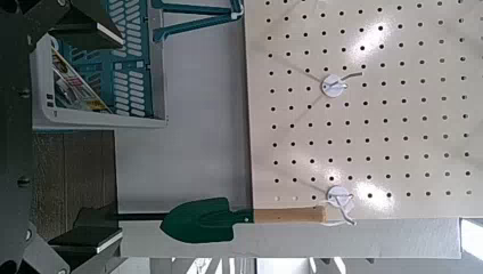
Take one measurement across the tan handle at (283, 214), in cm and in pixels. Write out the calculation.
Physical span ≈ 8.7 cm
Edge pixels: (254, 215), (326, 213)
Span in the image = √((326 - 254)² + (215 - 213)²) = 72 px
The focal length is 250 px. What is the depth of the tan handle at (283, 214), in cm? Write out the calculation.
Distance = focal length × physical span / span in the image = 250 × 8.7 / 72 = 30.2 cm
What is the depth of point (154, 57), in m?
0.334
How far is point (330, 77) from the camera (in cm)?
38.9
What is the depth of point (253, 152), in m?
0.403
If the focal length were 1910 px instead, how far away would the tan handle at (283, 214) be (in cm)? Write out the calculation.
Distance = focal length × physical span / span in the image = 1910 × 8.7 / 72 = 230.8 cm
